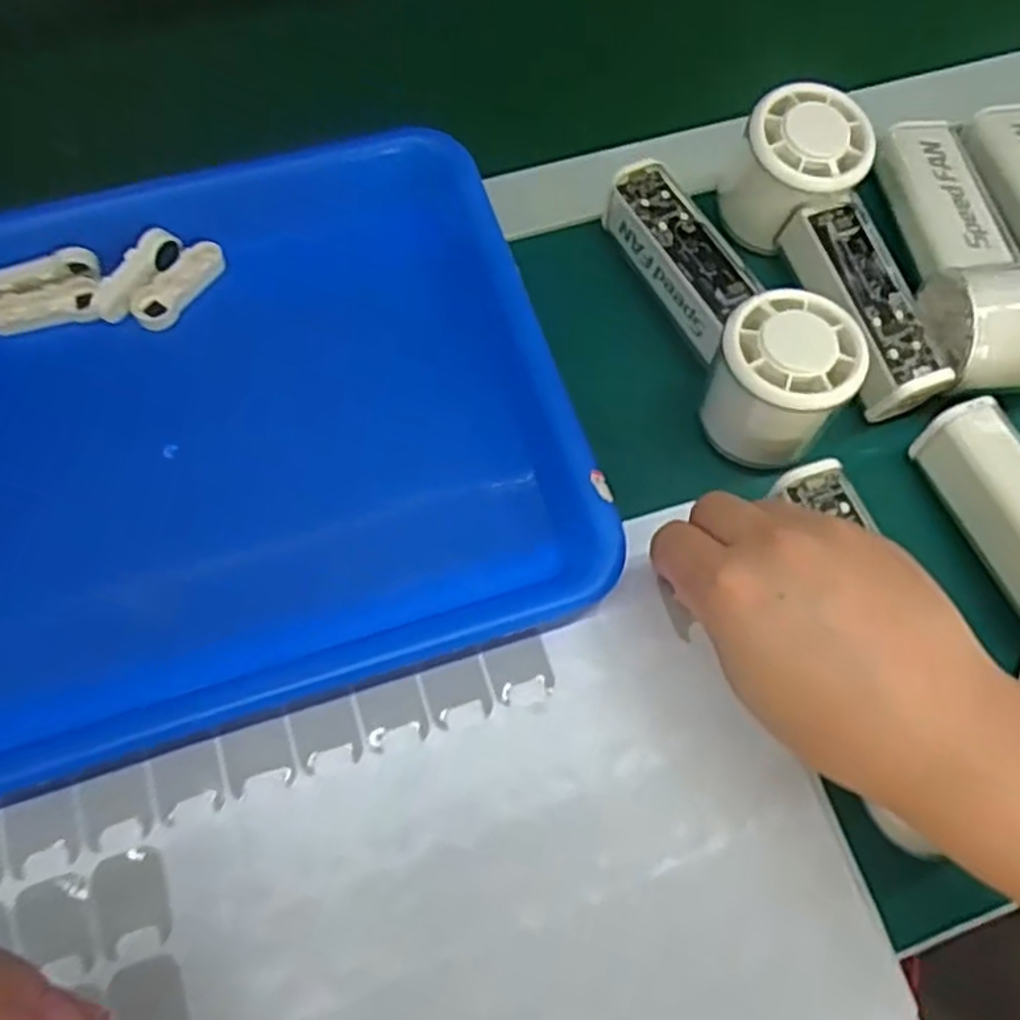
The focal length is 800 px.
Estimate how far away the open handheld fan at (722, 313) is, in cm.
36.1
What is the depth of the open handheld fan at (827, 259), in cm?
36.8
